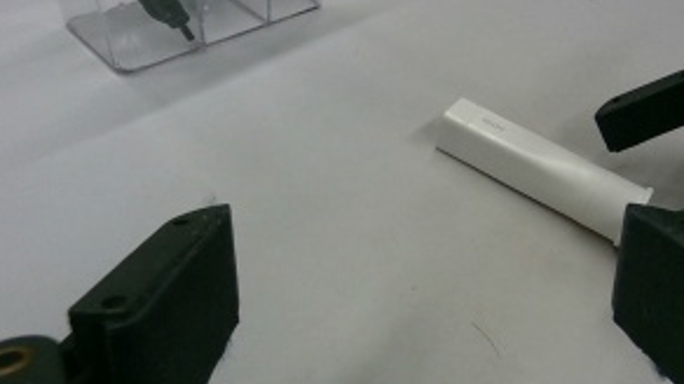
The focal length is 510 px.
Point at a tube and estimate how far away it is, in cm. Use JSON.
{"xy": [539, 165], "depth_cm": 20.7}
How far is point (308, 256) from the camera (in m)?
0.18
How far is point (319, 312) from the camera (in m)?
0.17
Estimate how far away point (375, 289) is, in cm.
17.8
